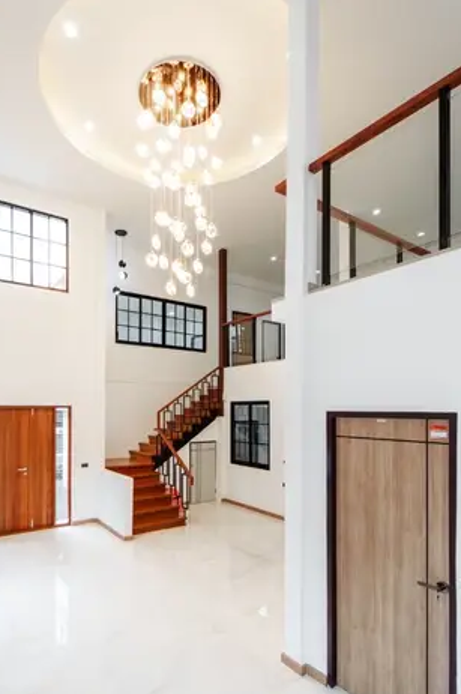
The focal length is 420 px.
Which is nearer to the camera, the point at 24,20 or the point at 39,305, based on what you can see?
the point at 24,20

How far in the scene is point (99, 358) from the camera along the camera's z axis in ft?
25.0

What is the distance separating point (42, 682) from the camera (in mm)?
2962

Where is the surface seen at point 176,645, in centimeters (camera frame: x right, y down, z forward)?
(-47, 261, 351)

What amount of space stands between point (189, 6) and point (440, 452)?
4844 mm

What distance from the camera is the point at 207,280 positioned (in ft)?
36.7

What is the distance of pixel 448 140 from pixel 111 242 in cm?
746

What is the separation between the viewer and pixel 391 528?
2829mm

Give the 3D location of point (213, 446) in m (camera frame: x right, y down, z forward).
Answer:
(-0.38, 2.23, 9.18)

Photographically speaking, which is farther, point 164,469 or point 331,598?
point 164,469

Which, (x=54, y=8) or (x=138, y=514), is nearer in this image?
(x=54, y=8)

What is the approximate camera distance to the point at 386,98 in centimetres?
543

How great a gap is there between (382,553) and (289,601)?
977mm

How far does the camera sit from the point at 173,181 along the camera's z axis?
16.4ft

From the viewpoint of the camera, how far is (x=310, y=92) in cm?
369

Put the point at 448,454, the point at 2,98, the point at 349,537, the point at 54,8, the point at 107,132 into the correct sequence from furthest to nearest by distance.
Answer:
the point at 107,132 > the point at 2,98 > the point at 54,8 > the point at 349,537 > the point at 448,454

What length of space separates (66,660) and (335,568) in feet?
7.62

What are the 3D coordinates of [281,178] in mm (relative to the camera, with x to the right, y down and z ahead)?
(792, -2650, 6939)

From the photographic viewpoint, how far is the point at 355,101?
5446mm

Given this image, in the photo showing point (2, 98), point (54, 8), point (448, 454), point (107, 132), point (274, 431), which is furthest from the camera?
point (274, 431)

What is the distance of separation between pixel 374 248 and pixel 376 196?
5.39 feet

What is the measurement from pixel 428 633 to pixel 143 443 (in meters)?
6.97

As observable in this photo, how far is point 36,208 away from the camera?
7.26m
